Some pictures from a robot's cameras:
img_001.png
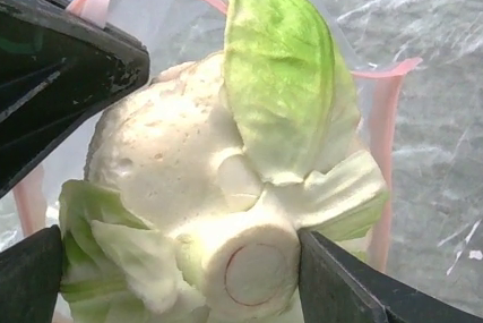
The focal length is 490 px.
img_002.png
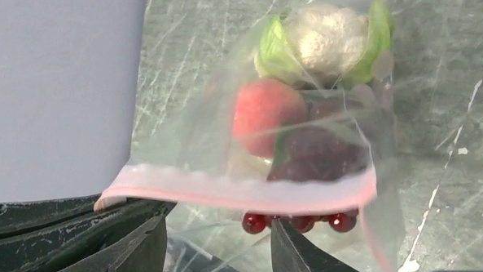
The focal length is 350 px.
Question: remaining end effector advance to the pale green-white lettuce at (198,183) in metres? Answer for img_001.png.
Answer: The pale green-white lettuce at (198,183): 0.008 metres.

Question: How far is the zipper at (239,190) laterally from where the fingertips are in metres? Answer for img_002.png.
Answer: Looks like 0.009 metres to the right.

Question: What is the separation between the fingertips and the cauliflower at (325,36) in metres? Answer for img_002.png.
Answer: About 0.219 metres.

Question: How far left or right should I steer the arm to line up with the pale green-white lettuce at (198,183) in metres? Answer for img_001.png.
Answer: I'd say 0.005 metres to the right.

